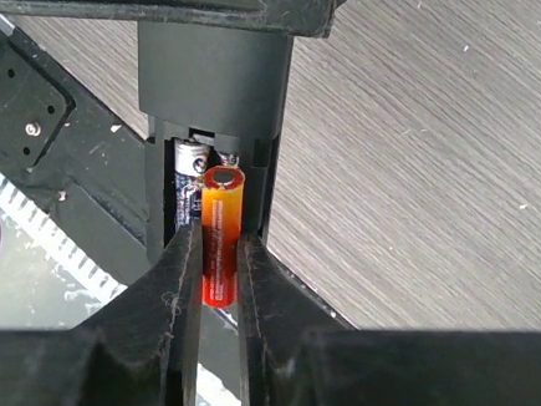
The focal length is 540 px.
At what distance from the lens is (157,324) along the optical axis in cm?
8.2

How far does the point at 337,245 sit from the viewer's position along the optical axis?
0.350 metres

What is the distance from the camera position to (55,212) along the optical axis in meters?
0.396

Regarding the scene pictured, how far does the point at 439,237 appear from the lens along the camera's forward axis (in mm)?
332

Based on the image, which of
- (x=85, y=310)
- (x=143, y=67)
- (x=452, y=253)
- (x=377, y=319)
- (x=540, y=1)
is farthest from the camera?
(x=85, y=310)

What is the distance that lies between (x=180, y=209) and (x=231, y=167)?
0.91 inches

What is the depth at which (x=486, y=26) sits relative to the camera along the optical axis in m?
0.291

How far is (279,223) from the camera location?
356mm

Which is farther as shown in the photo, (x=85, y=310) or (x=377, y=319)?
(x=85, y=310)

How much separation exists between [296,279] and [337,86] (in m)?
0.131

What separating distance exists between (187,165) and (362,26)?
0.201 m

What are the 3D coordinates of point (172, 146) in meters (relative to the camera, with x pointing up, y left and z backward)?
(0.015, 0.027, -0.144)

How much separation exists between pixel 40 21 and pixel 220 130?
290mm

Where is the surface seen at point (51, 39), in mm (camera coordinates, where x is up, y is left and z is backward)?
(114, 153, -360)

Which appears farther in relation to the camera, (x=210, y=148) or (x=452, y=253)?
(x=452, y=253)

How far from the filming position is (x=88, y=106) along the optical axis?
0.366m

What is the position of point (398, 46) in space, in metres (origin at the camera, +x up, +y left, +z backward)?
(0.088, -0.072, -0.305)

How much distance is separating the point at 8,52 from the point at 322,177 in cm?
23.6

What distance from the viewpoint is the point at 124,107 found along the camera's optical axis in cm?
36.1

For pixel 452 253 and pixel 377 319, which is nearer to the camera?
pixel 452 253

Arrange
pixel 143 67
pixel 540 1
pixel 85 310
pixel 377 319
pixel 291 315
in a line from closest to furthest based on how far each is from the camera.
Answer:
pixel 291 315, pixel 143 67, pixel 540 1, pixel 377 319, pixel 85 310

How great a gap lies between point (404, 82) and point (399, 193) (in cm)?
6.6

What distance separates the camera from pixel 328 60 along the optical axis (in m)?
0.317
